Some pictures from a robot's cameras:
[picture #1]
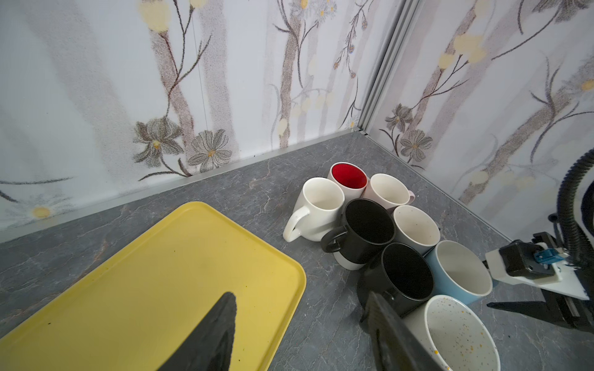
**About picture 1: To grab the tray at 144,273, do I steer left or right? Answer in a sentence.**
Relative to the gripper, the tray at 144,273 is on the left.

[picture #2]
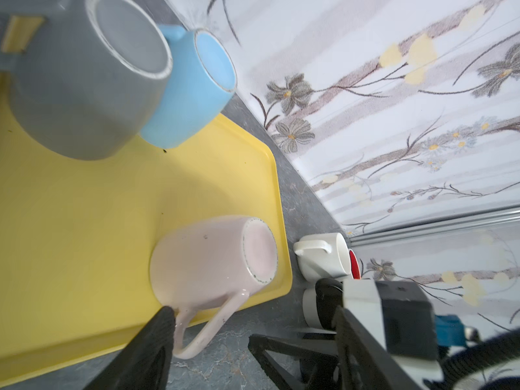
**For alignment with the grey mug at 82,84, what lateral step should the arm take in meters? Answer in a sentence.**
Measured left/right from the fingertips, the grey mug at 82,84 sits 0.101 m left.

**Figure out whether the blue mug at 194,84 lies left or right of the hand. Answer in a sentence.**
Relative to the end effector, the blue mug at 194,84 falls on the left.

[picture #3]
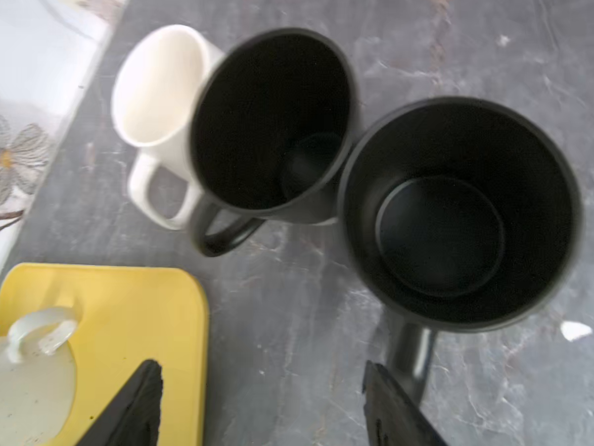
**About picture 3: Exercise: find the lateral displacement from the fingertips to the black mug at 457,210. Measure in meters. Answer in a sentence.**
Compared with the fingertips, the black mug at 457,210 sits off to the side by 0.118 m right.

